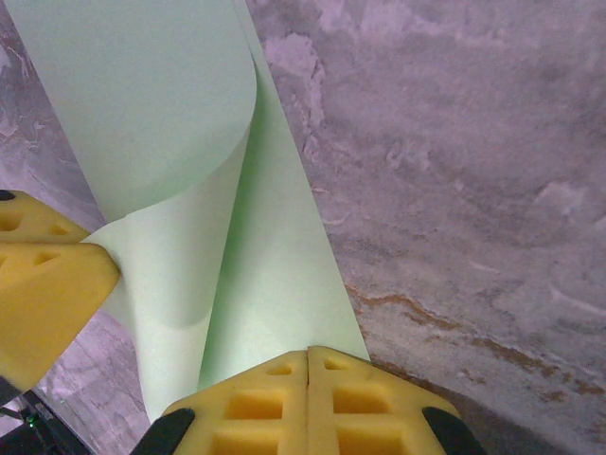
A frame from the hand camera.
(1) Say the depth of the veined marble tabletop at pixel <454, 190>. Round it. Tell me briefly.
Solution: I'd say 6 cm.
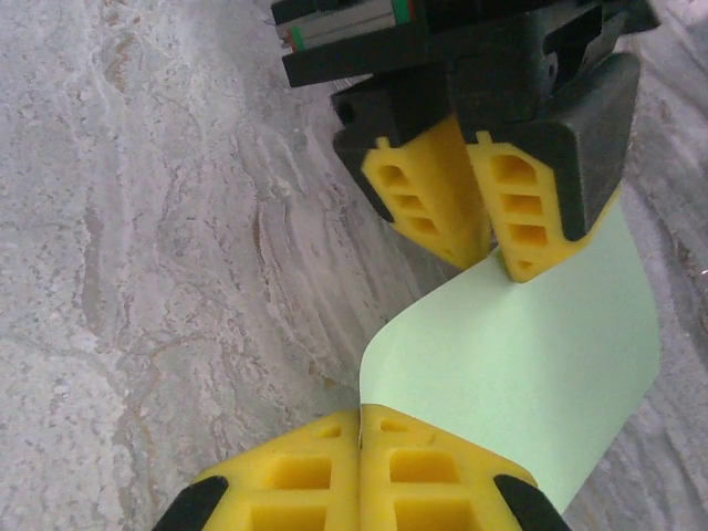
(2) Say the depth of the paper at pixel <520, 375>. Round it. Tell me briefly.
Solution: I'd say 14 cm.
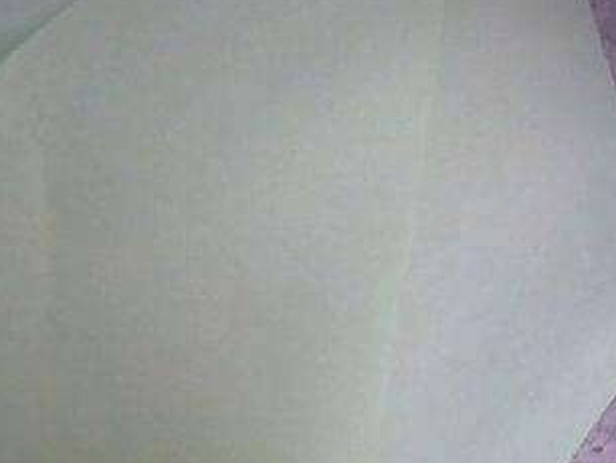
(3) Say the depth of the spot at <83, 17>. Round it. Tell me briefly.
Solution: I'd say 7 cm.
